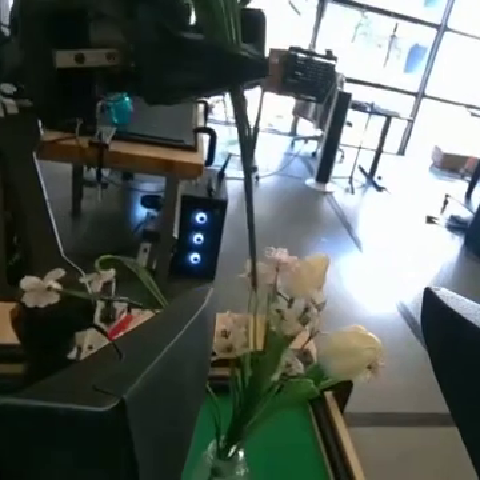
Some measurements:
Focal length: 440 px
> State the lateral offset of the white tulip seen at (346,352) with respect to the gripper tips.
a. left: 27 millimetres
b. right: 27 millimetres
b
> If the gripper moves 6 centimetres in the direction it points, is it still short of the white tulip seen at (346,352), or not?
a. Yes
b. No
a
